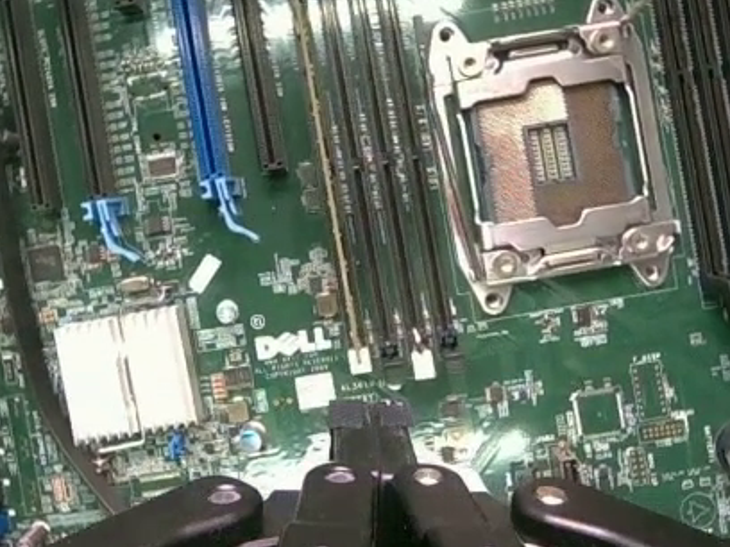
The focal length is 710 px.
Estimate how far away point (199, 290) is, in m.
0.249
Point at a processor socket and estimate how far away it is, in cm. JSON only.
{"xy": [553, 174], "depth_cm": 24.4}
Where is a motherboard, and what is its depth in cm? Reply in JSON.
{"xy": [362, 133], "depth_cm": 24.6}
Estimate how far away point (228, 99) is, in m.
0.250
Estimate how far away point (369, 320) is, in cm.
24.4
